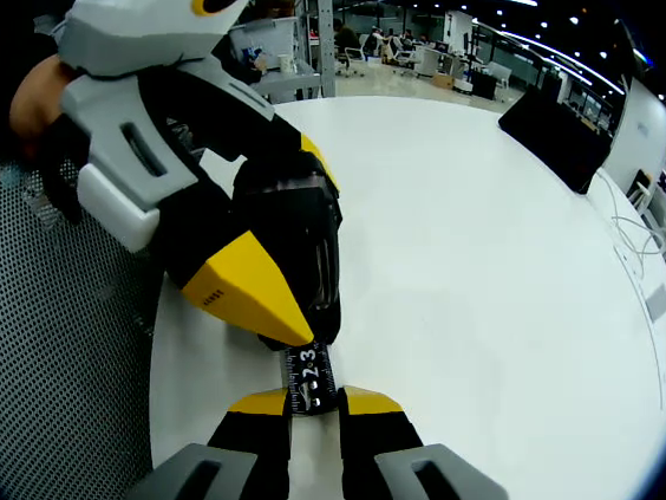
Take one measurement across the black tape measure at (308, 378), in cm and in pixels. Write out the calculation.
Physical span ~ 2.2 cm
Opposite edges: (288, 381), (332, 376)
Span in the image = sqrt((332 - 288)**2 + (381 - 376)**2) = 44 px
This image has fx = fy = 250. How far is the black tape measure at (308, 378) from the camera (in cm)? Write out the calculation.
Distance = focal length * physical span / span in the image = 250 * 2.2 / 44 = 12.5 cm
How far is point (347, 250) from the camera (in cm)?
17.9
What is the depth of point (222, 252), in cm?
7.5
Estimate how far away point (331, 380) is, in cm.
11.7
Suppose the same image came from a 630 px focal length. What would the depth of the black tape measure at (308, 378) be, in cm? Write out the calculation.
Distance = focal length * physical span / span in the image = 630 * 2.2 / 44 = 31.5 cm
